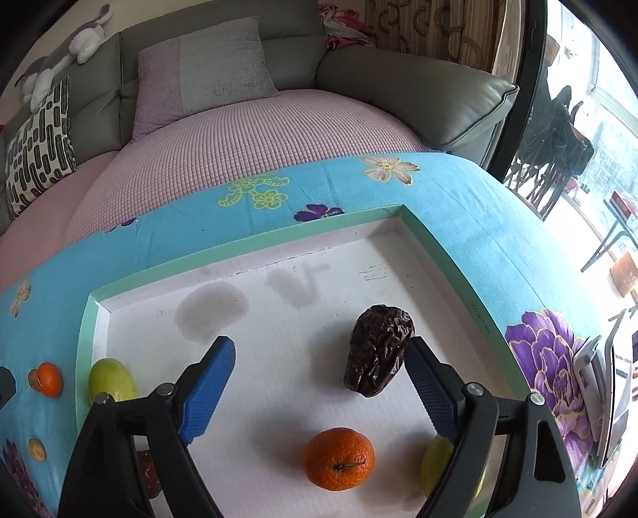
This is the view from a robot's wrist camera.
[request] Find the distance between pixel (392, 346) and the camera. (in cm) Leave out the unit.
[reply] 12.5
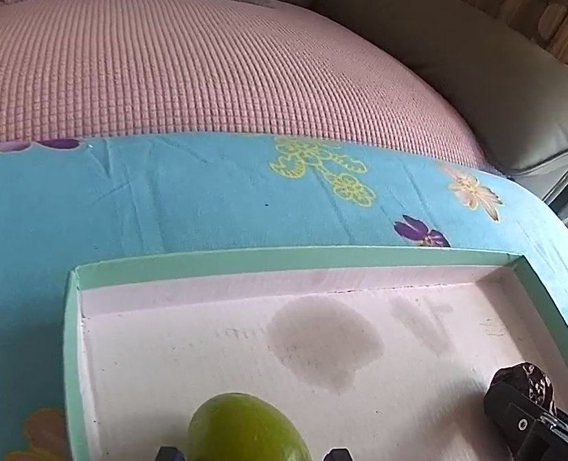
[request] Find the distance between pixel (23, 413) and the camera. (in cm) Leave out the unit.
[reply] 12.3
